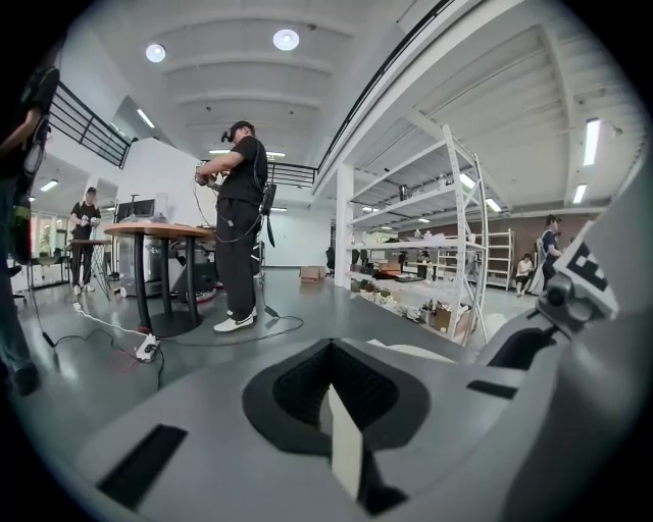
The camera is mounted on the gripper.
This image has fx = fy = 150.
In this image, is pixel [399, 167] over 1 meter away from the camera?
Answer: Yes.
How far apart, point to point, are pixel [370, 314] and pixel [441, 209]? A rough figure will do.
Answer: 1.4 meters.
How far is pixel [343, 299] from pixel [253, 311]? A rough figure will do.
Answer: 1.2 meters.
